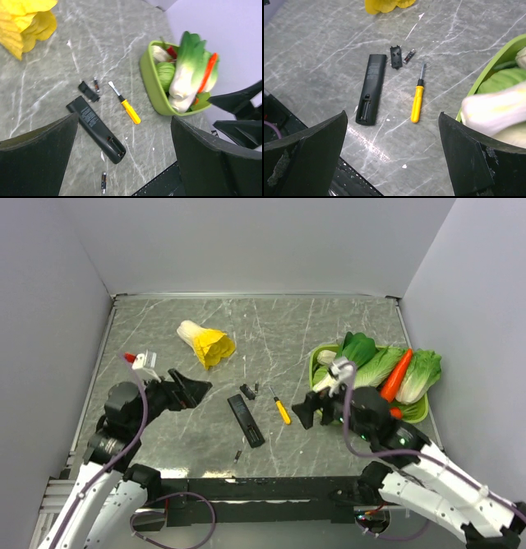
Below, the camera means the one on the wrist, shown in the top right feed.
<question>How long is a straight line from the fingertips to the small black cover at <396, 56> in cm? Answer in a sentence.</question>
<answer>Measured at the fingertips, my distance to the small black cover at <396, 56> is 29.3 cm.</answer>
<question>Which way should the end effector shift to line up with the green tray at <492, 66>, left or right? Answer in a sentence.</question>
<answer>For alignment with the green tray at <492, 66>, the direction of travel is right.</answer>
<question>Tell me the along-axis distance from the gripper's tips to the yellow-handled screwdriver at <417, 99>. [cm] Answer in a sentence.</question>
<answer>Depth-wise, along the approach, the yellow-handled screwdriver at <417, 99> lies in front of the fingers by 14.2 cm.</answer>
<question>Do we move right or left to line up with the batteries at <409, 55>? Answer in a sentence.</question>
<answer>In the photo, the batteries at <409, 55> is found to the right of the gripper.</answer>
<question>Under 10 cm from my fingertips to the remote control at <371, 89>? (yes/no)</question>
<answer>No</answer>
